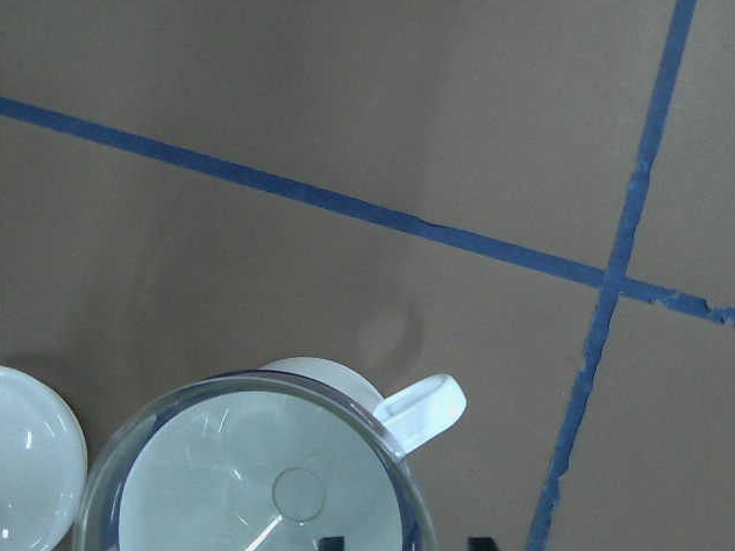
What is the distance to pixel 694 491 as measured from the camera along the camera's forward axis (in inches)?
10.44

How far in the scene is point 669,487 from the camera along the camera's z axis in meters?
0.266

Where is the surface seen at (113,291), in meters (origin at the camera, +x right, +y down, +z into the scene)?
(-0.134, 0.008, 0.285)

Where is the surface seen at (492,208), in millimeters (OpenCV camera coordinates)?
(64, -34, 275)

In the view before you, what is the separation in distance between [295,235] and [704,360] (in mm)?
214

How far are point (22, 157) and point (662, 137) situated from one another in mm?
334

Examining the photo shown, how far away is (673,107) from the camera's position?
272 mm

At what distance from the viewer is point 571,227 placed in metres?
0.273

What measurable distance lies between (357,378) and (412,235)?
0.078 metres

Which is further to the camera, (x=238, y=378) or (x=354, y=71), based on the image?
(x=354, y=71)

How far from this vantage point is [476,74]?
278mm

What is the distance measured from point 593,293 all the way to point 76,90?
29.1 centimetres

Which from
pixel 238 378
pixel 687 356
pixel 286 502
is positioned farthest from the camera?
pixel 687 356

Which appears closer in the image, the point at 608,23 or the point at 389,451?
the point at 389,451

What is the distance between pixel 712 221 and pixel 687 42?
0.302ft

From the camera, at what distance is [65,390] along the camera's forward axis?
28.5cm

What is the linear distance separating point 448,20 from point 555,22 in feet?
0.179

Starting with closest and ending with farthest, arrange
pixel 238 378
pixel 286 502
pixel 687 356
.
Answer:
pixel 238 378
pixel 286 502
pixel 687 356

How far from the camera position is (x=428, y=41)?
28.0 centimetres

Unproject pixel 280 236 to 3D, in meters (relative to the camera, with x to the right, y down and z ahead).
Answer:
(-0.045, -0.020, 0.281)

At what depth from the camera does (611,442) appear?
26.8 cm

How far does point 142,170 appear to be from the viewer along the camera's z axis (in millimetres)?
286

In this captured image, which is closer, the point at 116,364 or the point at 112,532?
the point at 112,532
